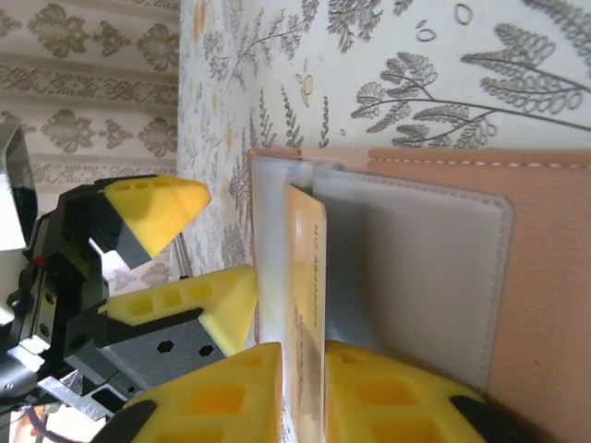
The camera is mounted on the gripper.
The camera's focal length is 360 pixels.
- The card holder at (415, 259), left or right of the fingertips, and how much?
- 0.027 m to the right
